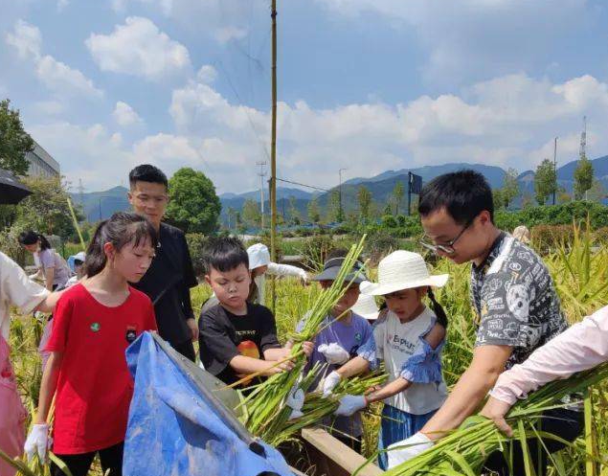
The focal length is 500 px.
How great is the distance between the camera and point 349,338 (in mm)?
2972

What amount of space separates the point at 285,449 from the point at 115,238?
1248 millimetres

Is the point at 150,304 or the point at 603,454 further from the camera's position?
the point at 150,304

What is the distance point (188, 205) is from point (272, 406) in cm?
6139

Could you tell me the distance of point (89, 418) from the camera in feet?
7.26

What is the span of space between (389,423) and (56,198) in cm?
2845

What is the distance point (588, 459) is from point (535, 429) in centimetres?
45

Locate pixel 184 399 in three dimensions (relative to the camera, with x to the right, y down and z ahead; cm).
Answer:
(-27, 37, 111)

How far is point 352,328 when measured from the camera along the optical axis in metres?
3.01

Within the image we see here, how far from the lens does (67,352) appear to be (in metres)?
2.28

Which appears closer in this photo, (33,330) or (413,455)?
(413,455)

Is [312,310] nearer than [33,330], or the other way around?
[312,310]

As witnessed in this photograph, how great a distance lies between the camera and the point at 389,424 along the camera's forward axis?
2527 millimetres

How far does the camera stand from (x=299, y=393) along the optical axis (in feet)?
6.56

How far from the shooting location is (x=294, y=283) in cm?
764

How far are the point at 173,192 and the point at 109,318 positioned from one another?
62.2 meters

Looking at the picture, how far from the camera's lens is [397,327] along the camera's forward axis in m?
2.52

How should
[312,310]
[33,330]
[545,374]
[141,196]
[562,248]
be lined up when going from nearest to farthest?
[545,374], [312,310], [141,196], [562,248], [33,330]

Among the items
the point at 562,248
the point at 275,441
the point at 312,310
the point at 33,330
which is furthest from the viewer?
the point at 33,330

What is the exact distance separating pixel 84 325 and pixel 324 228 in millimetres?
40136

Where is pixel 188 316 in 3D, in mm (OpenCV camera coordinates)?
(-789, 550, 3417)

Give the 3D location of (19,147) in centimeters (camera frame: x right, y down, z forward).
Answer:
(-1319, -406, 2470)

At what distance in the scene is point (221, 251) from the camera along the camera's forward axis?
2.74 m
